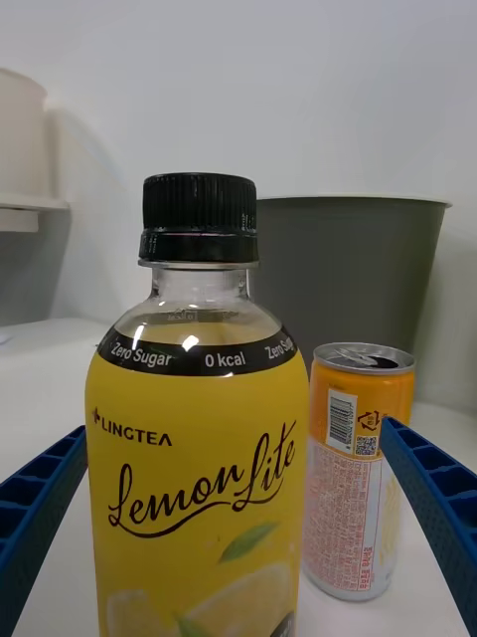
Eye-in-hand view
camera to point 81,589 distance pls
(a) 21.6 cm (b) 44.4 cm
(a)

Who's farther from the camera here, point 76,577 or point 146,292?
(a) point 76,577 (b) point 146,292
(b)

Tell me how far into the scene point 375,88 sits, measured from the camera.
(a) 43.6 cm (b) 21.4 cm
(a)

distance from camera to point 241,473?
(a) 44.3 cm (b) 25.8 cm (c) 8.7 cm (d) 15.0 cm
(c)

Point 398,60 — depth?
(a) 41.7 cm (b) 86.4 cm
(a)

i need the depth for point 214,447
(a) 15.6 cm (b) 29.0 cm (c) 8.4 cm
(c)

